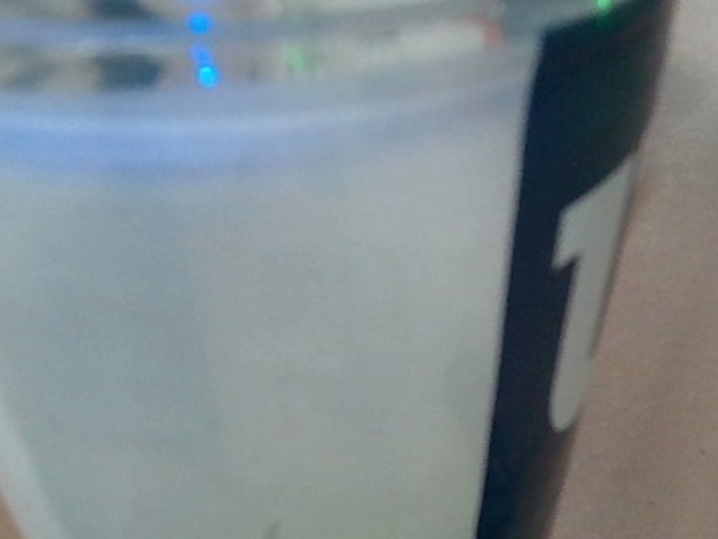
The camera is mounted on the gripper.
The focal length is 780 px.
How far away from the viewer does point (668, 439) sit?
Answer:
11.2 inches.
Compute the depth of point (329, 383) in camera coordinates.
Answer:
2.8 inches.
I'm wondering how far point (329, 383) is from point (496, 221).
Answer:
0.9 inches.
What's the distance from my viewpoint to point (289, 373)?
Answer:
2.7 inches.
